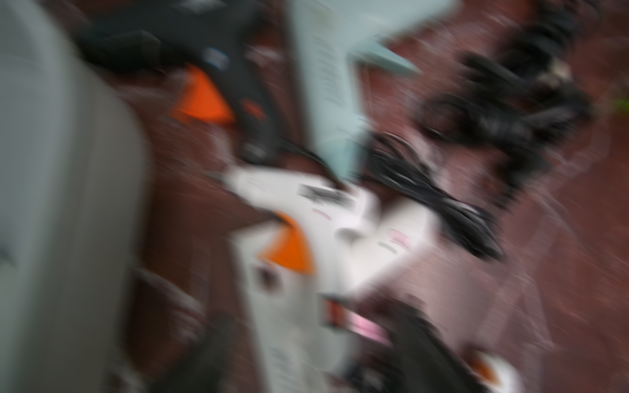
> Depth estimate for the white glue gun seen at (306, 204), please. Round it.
Roughly 15 centimetres
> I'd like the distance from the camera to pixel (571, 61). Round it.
Roughly 19 centimetres
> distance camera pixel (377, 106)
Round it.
Roughly 19 centimetres
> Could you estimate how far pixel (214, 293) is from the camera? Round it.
Roughly 18 centimetres
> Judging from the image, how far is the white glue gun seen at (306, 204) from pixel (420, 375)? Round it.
Roughly 10 centimetres
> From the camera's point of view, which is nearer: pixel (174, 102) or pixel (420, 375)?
Pixel (420, 375)
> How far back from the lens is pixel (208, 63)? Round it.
Roughly 16 centimetres
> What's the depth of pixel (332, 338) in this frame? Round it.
Roughly 11 centimetres
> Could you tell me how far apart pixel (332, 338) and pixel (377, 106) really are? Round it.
Roughly 17 centimetres
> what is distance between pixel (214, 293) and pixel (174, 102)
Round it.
Roughly 16 centimetres
